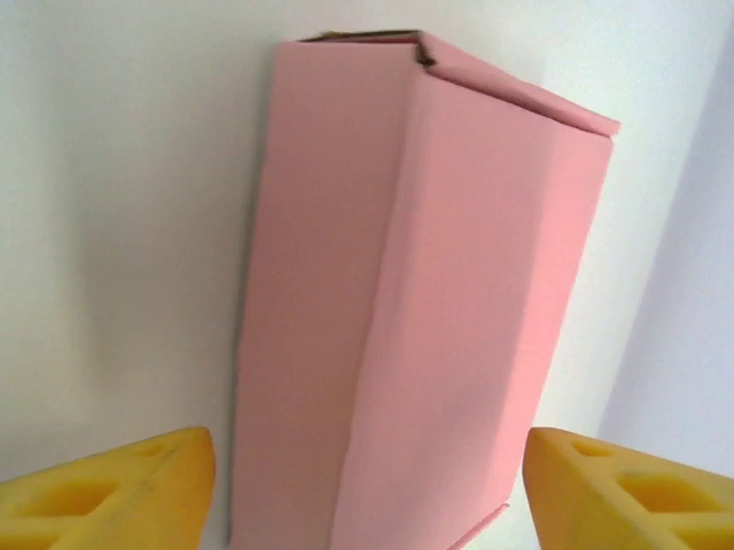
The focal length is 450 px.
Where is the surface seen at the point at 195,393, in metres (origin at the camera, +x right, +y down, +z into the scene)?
(-0.044, 0.030, 0.112)

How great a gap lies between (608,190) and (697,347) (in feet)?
1.01

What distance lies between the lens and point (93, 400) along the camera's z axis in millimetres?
94

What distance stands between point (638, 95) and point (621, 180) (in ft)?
0.18

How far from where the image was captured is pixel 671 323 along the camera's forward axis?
50.0 centimetres

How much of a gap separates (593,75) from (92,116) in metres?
0.23

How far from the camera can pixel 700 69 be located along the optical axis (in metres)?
0.36

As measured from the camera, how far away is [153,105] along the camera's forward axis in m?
0.09

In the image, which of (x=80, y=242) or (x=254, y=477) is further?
(x=254, y=477)

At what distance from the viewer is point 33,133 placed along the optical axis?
0.243 ft

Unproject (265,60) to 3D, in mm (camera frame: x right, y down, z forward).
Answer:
(-23, -48, 99)

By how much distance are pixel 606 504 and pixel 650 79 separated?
1.022ft

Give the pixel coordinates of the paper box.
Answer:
(413, 311)

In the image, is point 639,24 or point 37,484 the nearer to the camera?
point 37,484

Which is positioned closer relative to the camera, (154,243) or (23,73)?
(23,73)

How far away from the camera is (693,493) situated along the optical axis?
67 mm

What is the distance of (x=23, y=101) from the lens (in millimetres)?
72

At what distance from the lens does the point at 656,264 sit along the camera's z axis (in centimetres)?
47.7
